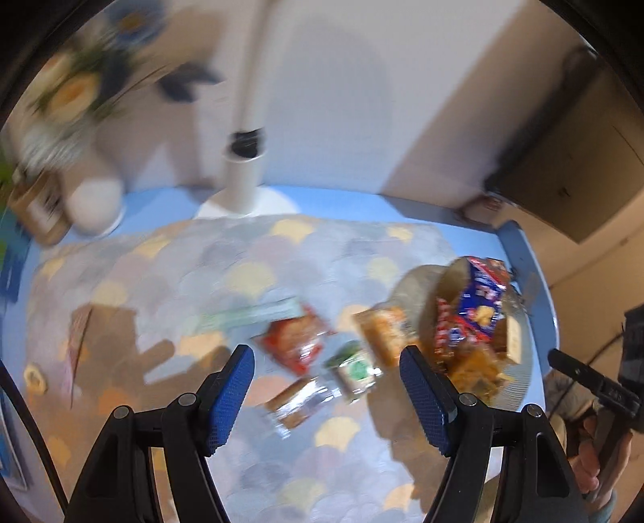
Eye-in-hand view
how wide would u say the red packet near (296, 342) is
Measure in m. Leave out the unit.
0.069

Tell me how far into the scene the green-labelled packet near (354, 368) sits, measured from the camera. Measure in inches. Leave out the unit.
10.9

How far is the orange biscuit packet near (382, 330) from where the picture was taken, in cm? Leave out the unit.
29.3

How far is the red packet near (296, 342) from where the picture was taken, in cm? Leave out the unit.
26.3

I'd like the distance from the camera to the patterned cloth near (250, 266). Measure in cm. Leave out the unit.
29.1

